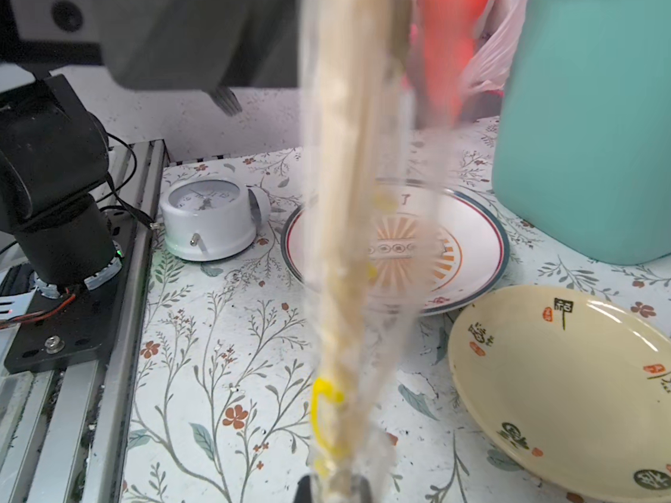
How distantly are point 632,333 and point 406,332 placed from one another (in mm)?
156

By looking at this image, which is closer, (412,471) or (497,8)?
(412,471)

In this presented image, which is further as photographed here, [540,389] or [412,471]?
[540,389]

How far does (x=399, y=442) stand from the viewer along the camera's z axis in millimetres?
233

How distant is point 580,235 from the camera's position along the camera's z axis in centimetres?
36.1

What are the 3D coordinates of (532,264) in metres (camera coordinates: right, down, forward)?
(0.177, 0.012, 0.359)

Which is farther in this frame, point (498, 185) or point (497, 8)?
point (497, 8)

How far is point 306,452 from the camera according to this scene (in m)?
0.230

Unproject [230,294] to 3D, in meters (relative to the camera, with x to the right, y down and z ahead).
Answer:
(-0.090, 0.035, 0.341)

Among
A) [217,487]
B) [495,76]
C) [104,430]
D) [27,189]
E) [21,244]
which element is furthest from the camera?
[495,76]

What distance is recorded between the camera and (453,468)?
0.220m

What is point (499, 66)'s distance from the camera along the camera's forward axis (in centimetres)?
37.1

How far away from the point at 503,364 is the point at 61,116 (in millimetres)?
351

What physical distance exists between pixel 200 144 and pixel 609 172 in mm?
547

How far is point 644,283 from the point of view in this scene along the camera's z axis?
0.333 m

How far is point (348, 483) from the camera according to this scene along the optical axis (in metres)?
0.063

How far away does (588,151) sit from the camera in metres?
0.326

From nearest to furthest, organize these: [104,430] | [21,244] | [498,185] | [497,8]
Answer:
1. [104,430]
2. [21,244]
3. [498,185]
4. [497,8]

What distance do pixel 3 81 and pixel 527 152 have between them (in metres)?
0.414

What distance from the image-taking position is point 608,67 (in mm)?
292

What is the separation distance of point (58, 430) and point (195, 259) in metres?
0.161

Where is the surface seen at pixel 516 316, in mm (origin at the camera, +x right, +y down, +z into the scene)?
(136, 47, 299)

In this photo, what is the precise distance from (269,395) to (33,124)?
0.769 ft
